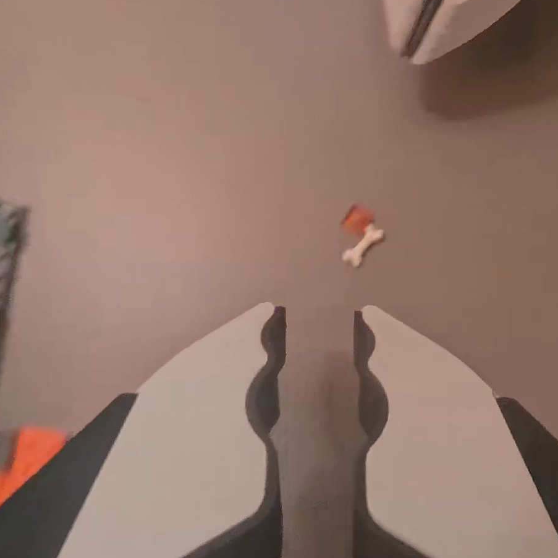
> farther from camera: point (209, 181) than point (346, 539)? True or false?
True
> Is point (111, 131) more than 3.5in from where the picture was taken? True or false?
True
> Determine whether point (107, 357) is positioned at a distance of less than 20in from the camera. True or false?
True
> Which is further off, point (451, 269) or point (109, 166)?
Point (109, 166)
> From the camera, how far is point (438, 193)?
7.1in
